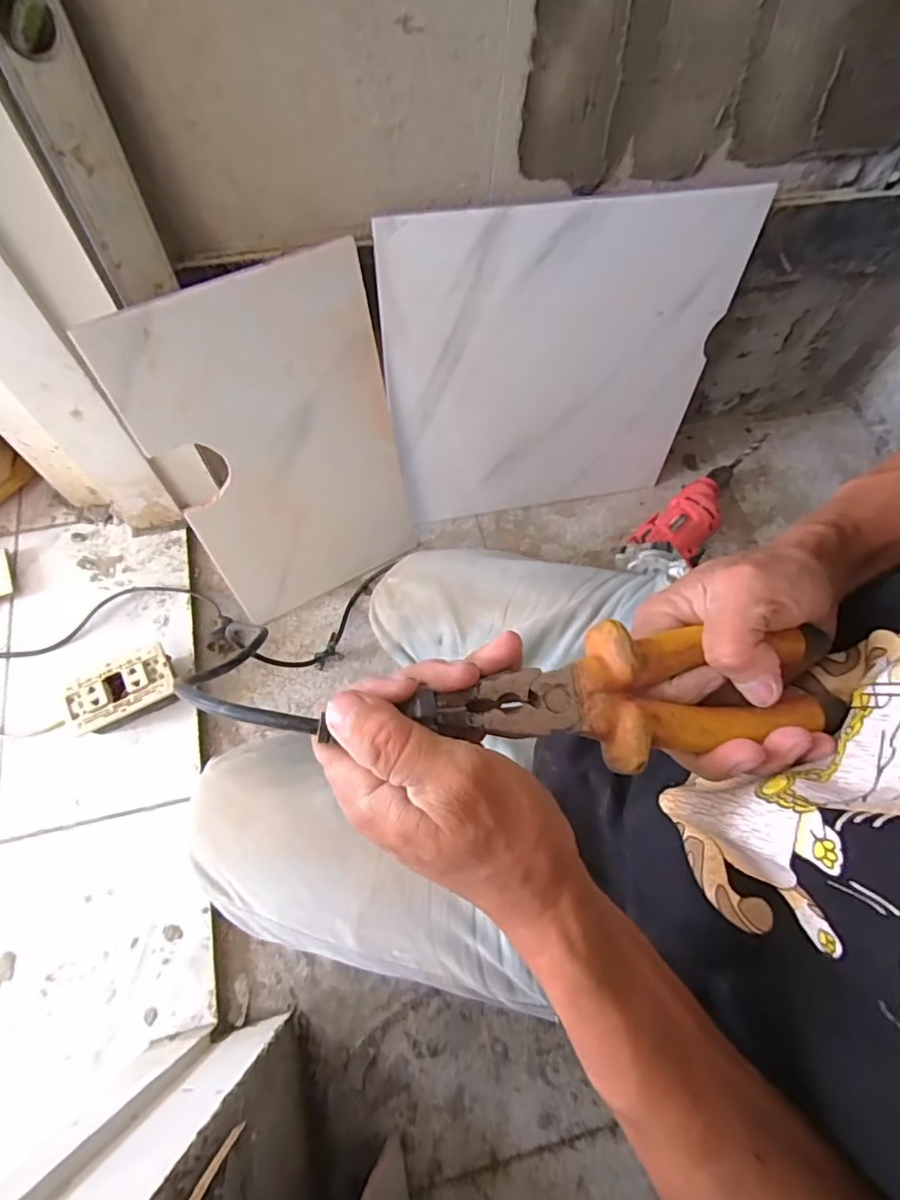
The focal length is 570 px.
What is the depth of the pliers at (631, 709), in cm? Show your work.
Edges: (435, 694), (829, 709)
Real size across the line of sight: about 17.9 cm
Size in the image = sqrt((829 - 435)^2 + (709 - 694)^2) = 394 px
Depth = focal length * real size / size in the image = 570 * 17.9 / 394 = 25.9 cm
